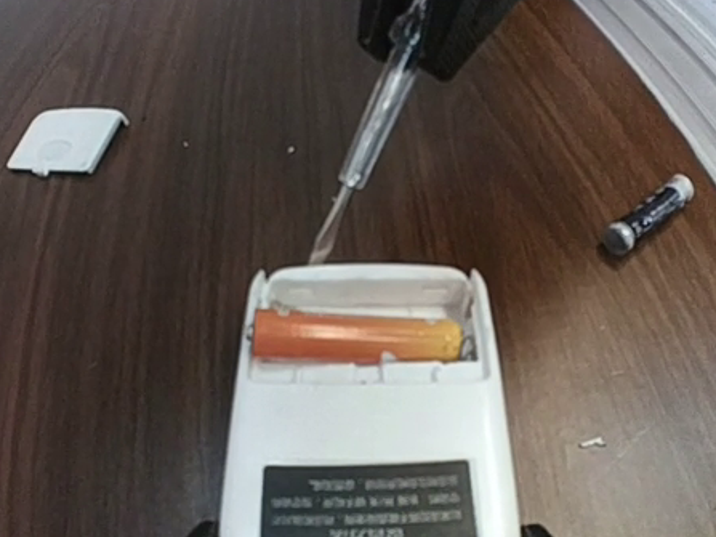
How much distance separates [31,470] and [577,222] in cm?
17.7

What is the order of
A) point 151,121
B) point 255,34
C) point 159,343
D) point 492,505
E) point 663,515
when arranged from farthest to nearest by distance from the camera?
1. point 255,34
2. point 151,121
3. point 159,343
4. point 663,515
5. point 492,505

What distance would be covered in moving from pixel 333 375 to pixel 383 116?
6.0 cm

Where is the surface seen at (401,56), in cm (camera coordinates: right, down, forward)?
(1.0, -4.8, 11.7)

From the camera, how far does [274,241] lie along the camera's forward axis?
0.533 feet

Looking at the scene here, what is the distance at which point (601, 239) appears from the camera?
0.511 feet

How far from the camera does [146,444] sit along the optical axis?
4.92 inches

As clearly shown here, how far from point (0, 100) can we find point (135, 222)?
0.15m

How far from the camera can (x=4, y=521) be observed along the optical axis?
4.38 inches

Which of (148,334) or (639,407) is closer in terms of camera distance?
(639,407)

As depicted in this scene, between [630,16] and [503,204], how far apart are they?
17.3 centimetres

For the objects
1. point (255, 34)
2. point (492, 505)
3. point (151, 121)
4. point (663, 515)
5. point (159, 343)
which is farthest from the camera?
point (255, 34)

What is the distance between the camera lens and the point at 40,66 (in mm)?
251

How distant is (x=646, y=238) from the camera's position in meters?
0.15

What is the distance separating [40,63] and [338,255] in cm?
22.7

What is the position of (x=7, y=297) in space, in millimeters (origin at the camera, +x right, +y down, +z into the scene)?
(-118, 9, 156)

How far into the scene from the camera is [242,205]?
6.77 inches

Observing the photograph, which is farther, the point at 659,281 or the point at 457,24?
the point at 659,281

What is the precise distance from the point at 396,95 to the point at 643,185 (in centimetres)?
10.4

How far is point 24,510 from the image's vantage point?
113 mm

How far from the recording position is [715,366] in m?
0.13

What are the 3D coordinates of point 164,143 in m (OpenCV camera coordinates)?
(-0.075, -0.048, 0.196)

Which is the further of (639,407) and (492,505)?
(639,407)
